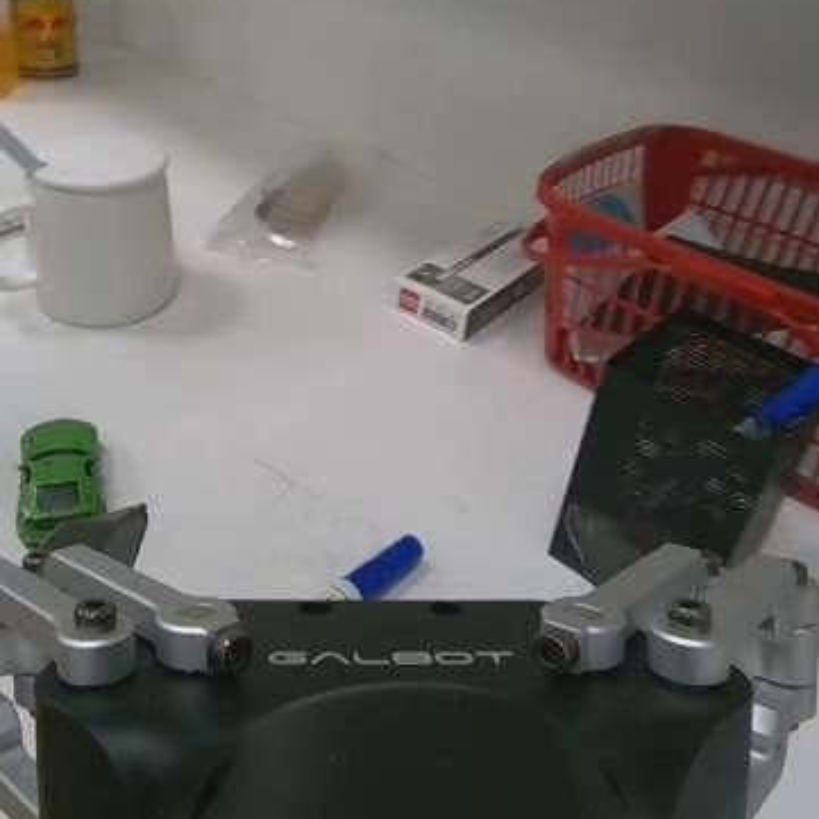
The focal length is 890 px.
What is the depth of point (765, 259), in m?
0.564
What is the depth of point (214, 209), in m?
0.695
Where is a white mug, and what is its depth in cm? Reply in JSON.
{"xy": [96, 209], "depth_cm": 50.7}
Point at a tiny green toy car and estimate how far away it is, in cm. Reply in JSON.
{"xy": [62, 448], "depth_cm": 42.6}
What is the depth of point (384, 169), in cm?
77.7
